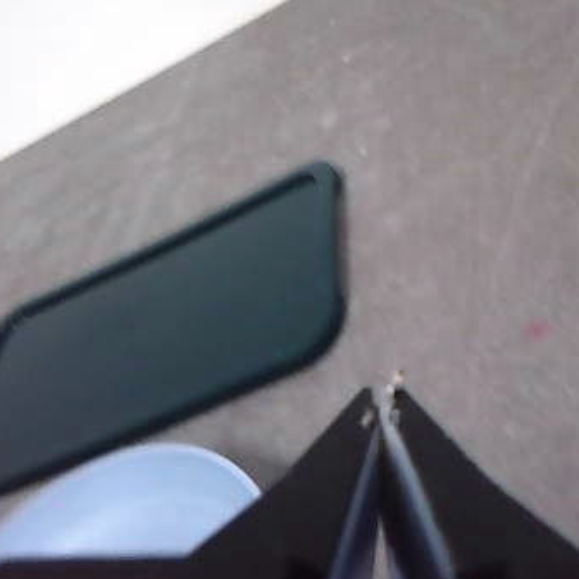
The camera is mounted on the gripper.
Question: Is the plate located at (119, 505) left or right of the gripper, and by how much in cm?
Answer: Roughly 11.6 centimetres left for the plate located at (119, 505).

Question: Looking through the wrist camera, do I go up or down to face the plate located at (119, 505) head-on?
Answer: Down, in the image.

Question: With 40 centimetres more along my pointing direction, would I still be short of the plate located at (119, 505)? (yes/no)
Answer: no

